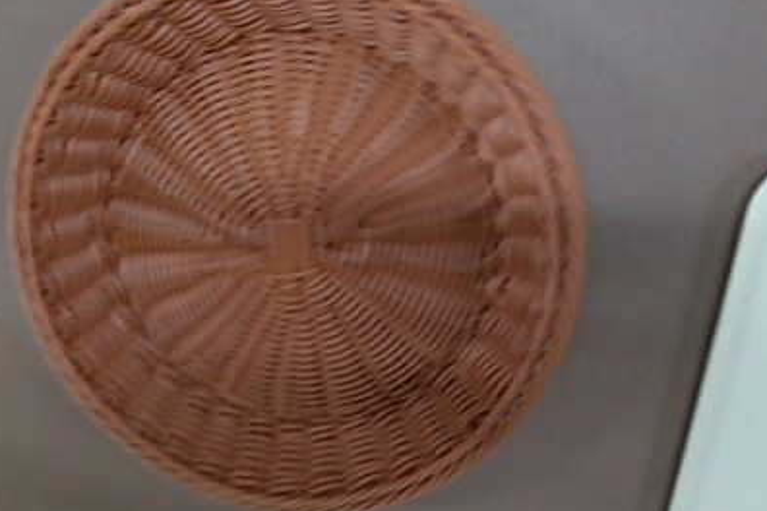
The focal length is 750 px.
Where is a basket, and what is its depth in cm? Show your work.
Position in the image: (299, 221)
Edges: (14, 227), (583, 227)
Apparent span = 583 - 14 = 569 px
True span ~ 28.6 cm
Distance = focal length * true span / apparent span = 750 * 28.6 / 569 = 37.7 cm
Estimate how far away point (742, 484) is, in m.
0.43
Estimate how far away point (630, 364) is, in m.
0.42
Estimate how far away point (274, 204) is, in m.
0.41
